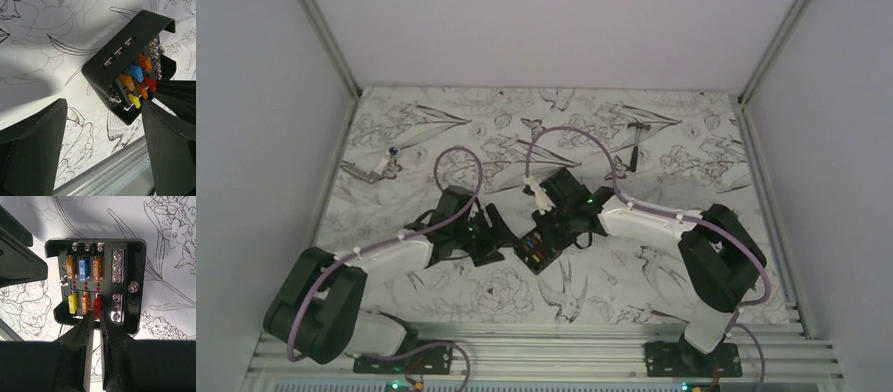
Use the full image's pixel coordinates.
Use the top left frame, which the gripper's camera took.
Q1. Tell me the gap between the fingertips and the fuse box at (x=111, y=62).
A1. It measures 3.5cm.

